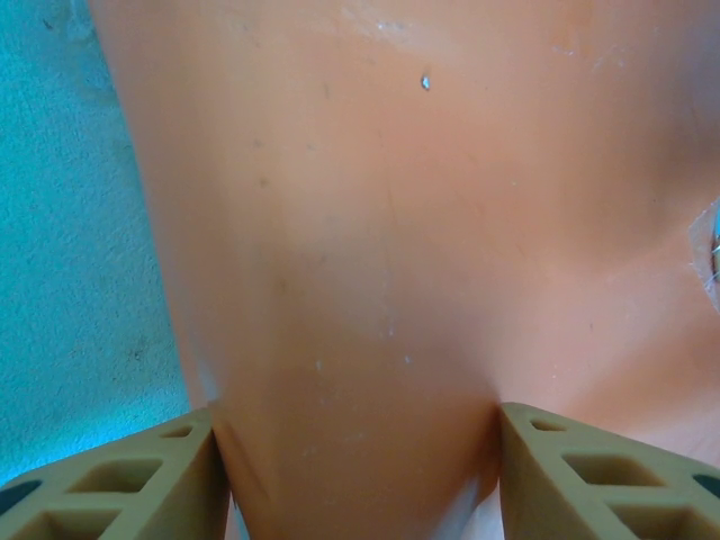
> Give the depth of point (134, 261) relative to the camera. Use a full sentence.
Point (134, 261) lies at roughly 4.5 in from the camera.
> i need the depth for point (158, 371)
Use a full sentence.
The z-distance from the camera to point (158, 371) is 4.6 in.
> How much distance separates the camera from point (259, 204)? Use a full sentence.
From the look of it, point (259, 204) is 2.8 in from the camera.
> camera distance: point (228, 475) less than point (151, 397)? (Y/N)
Y.
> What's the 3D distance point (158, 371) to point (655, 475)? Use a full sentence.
A straight line from point (158, 371) to point (655, 475) would be 4.4 in long.
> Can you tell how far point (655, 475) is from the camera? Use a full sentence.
From where the picture was taken, point (655, 475) is about 2.5 in away.
